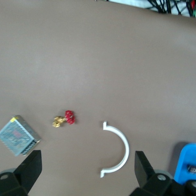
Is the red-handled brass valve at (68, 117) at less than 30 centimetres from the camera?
no
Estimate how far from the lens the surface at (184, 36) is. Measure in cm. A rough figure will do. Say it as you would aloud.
fifty-four centimetres
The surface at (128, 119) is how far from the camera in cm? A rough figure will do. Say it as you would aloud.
fifty-seven centimetres
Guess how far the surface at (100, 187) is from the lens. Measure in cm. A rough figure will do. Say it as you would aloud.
fifty-eight centimetres
